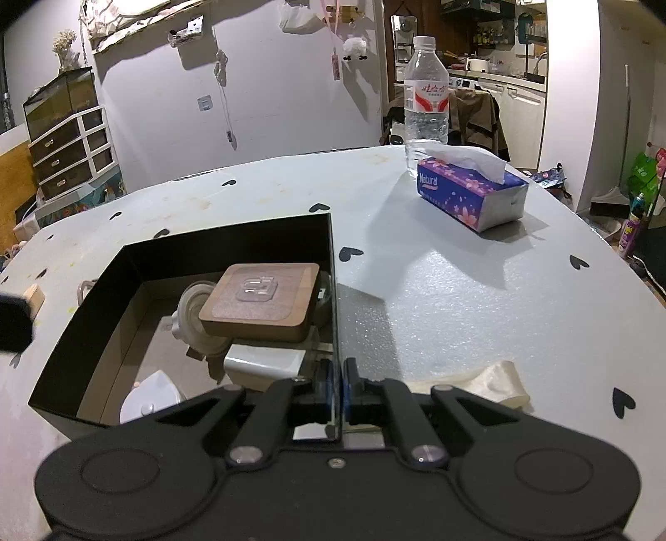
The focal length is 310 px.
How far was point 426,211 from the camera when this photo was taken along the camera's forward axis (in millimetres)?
359

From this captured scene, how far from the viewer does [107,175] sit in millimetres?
939

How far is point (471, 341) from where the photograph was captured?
208 mm

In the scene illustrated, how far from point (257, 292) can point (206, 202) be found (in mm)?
329

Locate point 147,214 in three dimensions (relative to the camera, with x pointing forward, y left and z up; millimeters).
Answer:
(454, 334, 129)

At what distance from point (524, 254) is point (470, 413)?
0.882 feet

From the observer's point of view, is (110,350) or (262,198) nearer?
(110,350)

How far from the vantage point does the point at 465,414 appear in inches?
2.70

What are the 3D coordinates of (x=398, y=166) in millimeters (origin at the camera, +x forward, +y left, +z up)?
(487, -98, 206)

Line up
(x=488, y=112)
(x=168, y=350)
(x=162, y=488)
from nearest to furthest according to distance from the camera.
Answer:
(x=162, y=488), (x=168, y=350), (x=488, y=112)

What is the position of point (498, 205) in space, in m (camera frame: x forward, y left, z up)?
(0.294, -0.170, 0.090)

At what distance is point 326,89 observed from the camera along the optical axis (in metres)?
0.948

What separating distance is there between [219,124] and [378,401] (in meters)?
1.209

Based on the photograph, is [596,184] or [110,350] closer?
[110,350]

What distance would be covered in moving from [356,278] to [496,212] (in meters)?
0.172

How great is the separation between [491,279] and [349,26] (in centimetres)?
103.8

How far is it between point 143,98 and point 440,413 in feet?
4.451

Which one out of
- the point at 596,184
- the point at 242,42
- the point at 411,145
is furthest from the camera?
the point at 596,184

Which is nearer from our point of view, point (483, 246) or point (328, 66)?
point (483, 246)

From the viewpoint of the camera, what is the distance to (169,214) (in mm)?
438

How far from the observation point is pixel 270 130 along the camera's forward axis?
102.9 cm

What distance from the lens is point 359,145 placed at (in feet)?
3.604

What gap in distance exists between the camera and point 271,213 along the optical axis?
0.391 meters
